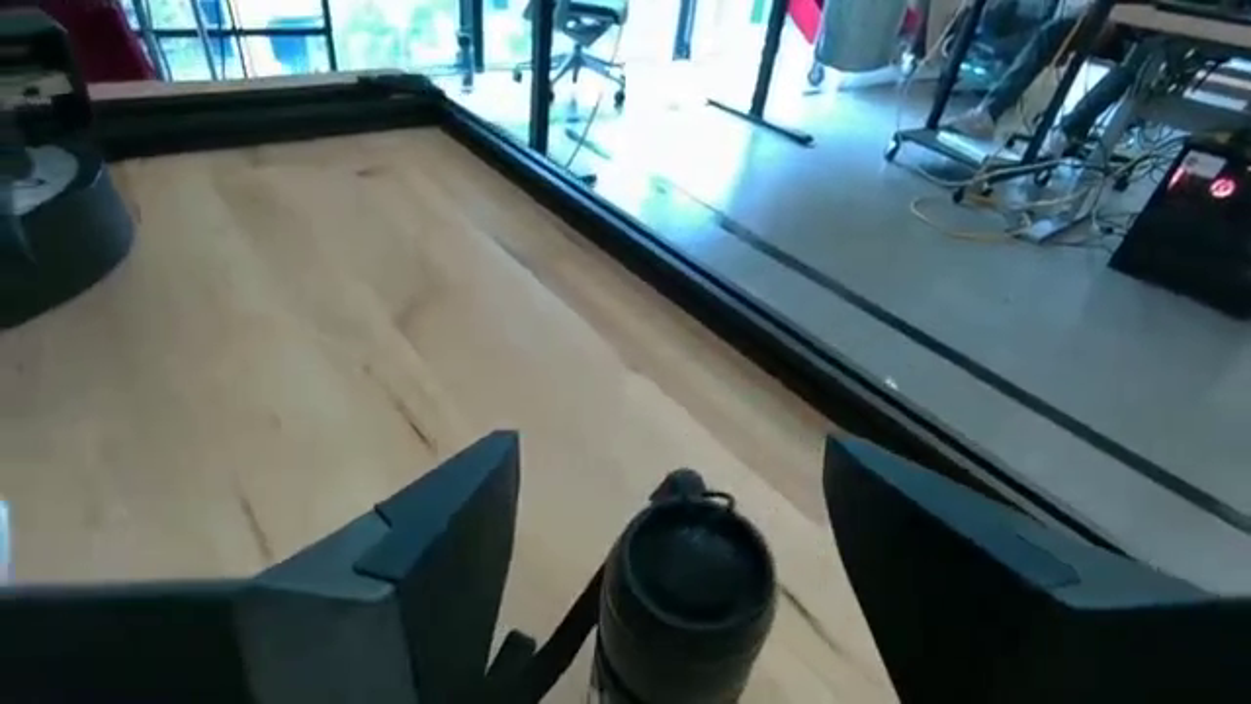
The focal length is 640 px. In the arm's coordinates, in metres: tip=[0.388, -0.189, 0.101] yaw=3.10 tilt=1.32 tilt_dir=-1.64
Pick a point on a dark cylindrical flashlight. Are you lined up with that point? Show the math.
Dark cylindrical flashlight: at (683, 585)
Spot straight below the gripper: (681, 482)
Gap right in the image ~ 0.000 m
Gap up in the image ~ -0.019 m
Image right, in the arm's axes = (cos(yaw), sin(yaw)) = (cos(3.10), sin(3.10)) = (-0.999, 0.042)
Image up, in the arm's axes = (-sin(yaw), cos(yaw)) = (-0.042, -0.999)
Move = gap right * image right + gap up * image up = 0.000 * (-0.999, 0.042) + (-0.019) * (-0.042, -0.999) = (0.001, 0.019) m
Goal = tip + move = (0.388, -0.189) + (0.001, 0.019) = (0.389, -0.170) m
Length of the move = sqrt(0.001**2 + 0.019**2) = 0.019 m
Lined up (within 0.02 m)? 0.019 < 0.02, so yes
